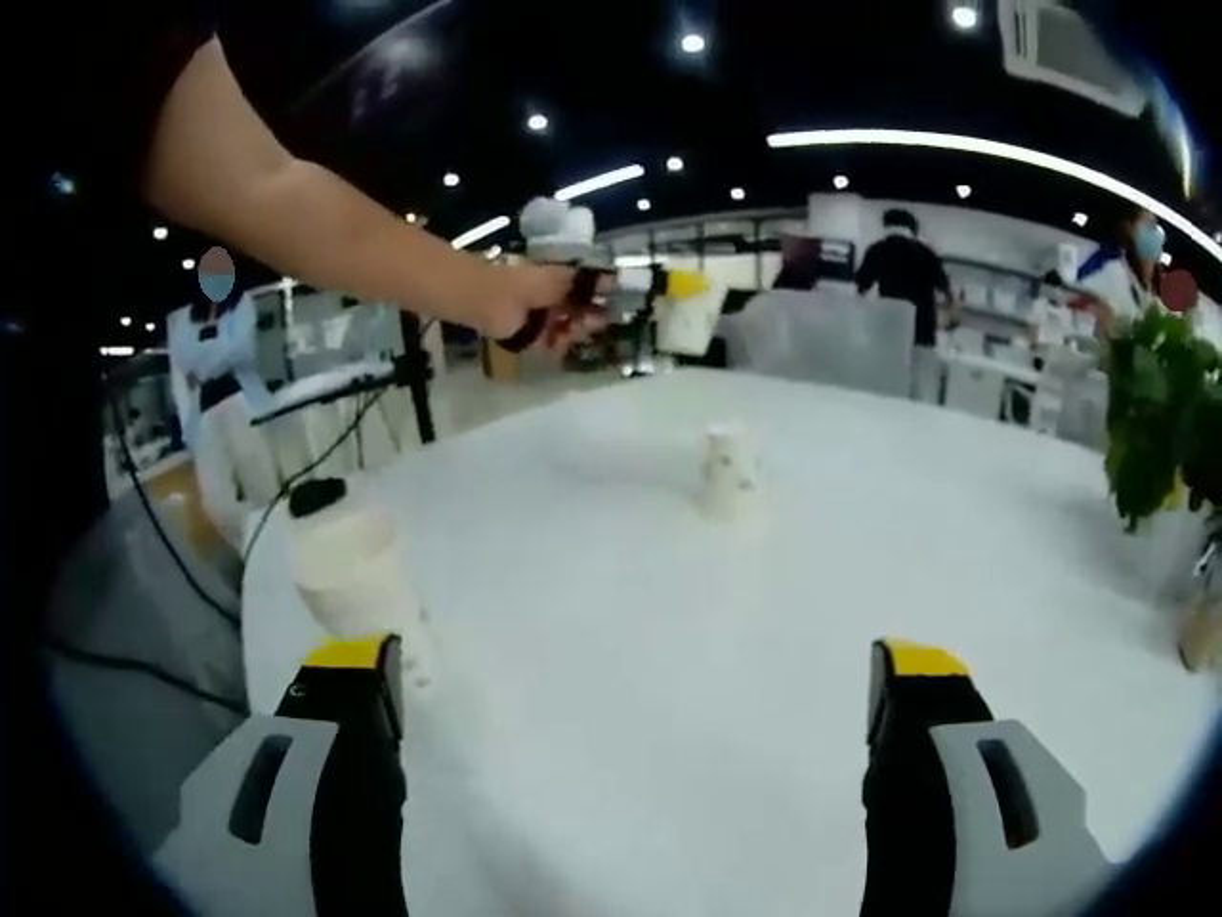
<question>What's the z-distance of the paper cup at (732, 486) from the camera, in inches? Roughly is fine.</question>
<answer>15 inches</answer>
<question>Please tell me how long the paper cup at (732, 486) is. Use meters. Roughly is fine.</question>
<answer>0.09 meters</answer>
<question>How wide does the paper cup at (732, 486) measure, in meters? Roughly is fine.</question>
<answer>0.06 meters</answer>
